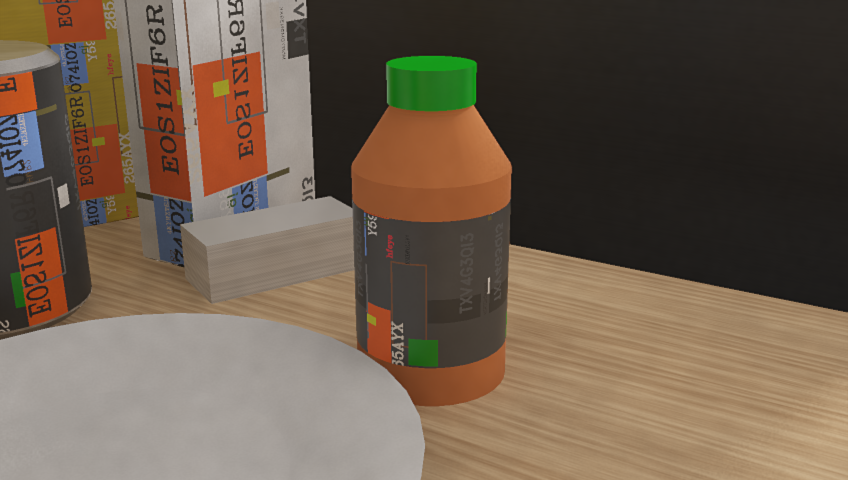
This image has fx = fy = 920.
From this vantage point, how far off is the block located at x=268, y=248?
Options: 41 cm | 22 cm

41 cm

Quick one: pixel x=148, y=43 nearer the lens than the bottle located at x=432, y=236?
Options: Yes | No

No

Give me the range from the camera to pixel x=396, y=254.
Options: 30 cm | 66 cm

30 cm

